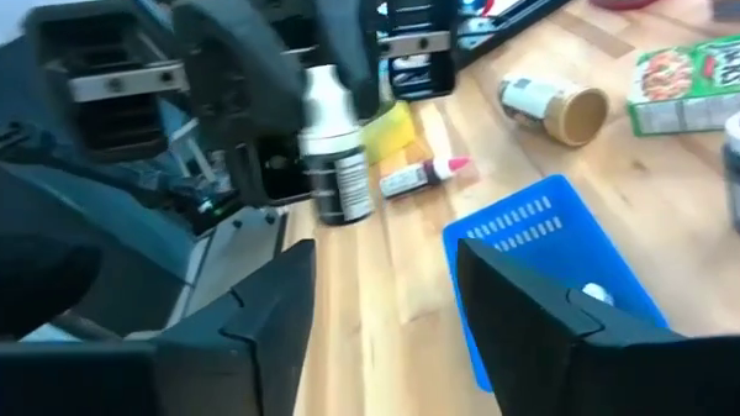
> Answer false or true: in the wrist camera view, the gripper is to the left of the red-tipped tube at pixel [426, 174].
true
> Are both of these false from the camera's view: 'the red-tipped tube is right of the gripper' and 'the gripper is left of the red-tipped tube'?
no
